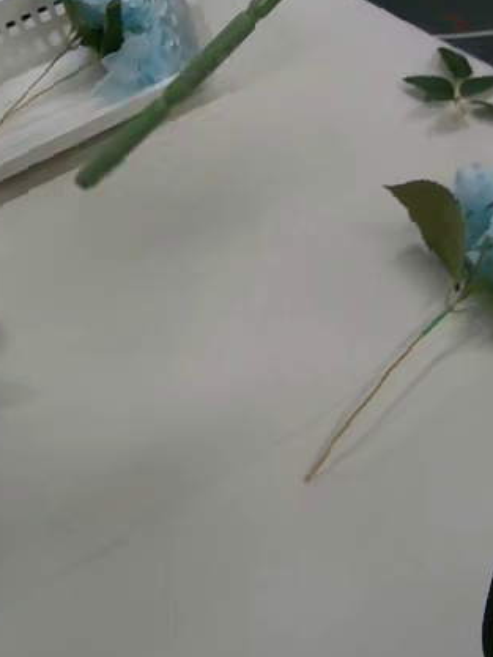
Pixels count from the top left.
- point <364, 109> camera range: 69.7 centimeters
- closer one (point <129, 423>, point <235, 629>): point <235, 629>
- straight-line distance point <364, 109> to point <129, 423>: 43.8 centimeters
